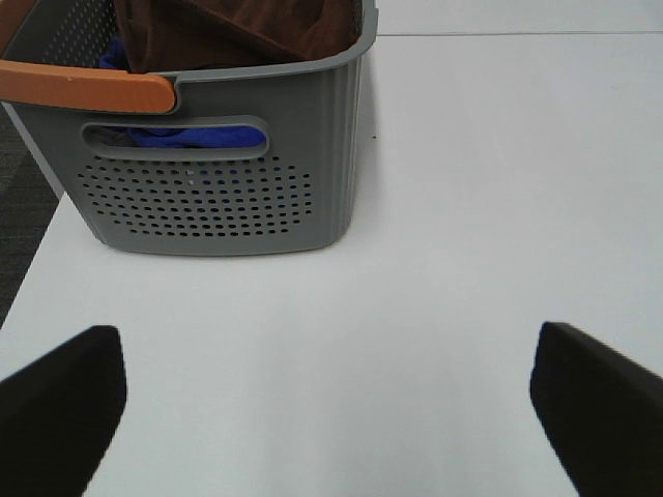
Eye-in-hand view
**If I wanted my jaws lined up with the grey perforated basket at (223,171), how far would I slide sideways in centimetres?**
7.3 centimeters left.

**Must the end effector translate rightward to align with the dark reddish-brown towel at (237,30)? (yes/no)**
No.

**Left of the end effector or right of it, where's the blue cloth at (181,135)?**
Left.

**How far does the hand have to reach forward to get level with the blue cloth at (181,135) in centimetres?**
26.4 centimeters.

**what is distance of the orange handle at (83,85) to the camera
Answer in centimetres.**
30.5 centimeters.

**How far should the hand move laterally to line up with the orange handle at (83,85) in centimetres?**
14.2 centimeters left.

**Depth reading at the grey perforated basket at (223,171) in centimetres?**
36.9 centimeters.

